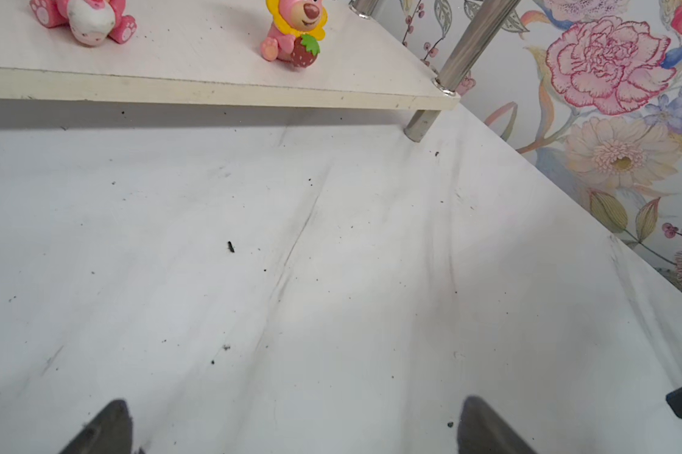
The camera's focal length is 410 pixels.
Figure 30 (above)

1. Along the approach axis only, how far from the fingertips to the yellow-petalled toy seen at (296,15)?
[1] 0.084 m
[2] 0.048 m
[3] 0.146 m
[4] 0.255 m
[4] 0.255 m
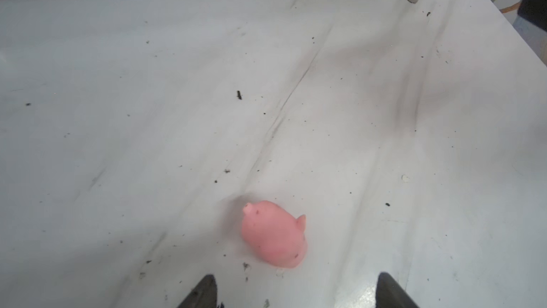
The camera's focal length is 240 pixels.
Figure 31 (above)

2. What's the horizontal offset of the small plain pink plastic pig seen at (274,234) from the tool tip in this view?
Left by 0.013 m.
